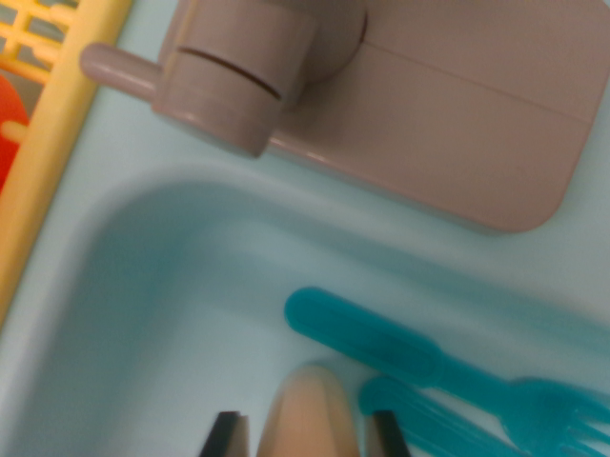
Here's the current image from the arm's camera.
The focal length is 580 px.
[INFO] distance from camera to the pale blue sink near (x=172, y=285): 0.18 m
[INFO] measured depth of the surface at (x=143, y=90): 0.09 m
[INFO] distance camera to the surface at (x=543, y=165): 0.11 m
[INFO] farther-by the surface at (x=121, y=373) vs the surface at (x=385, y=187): 0.06 m
